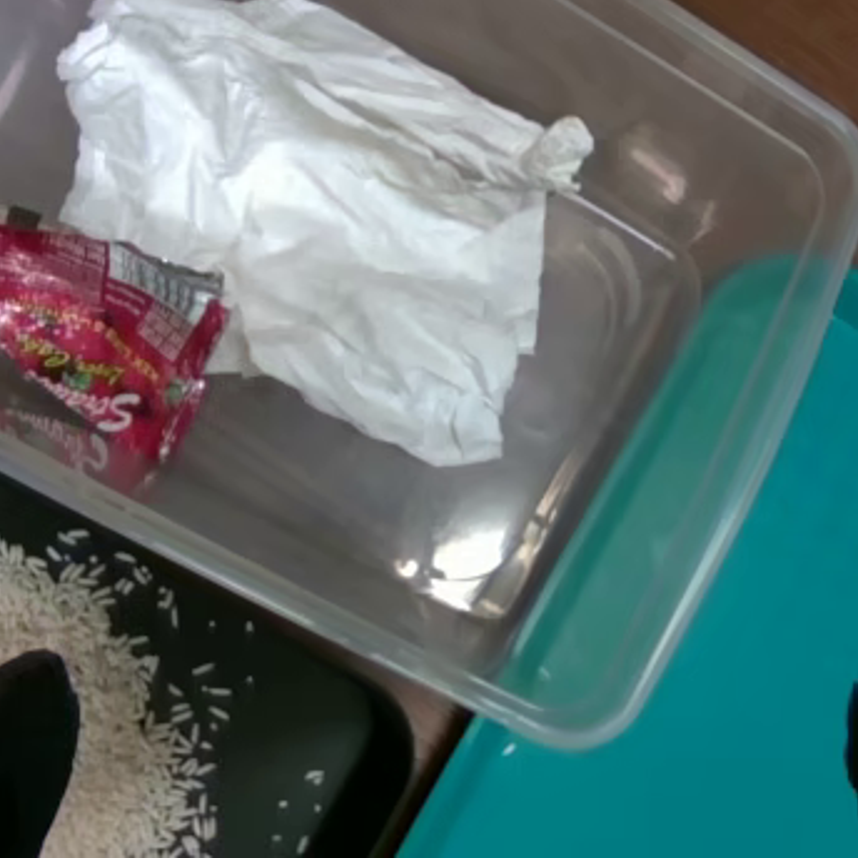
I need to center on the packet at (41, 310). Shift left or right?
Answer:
left
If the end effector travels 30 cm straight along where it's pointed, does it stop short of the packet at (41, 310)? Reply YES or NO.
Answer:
NO
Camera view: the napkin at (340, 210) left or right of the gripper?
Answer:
left
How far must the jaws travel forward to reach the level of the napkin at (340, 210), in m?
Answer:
0.205 m
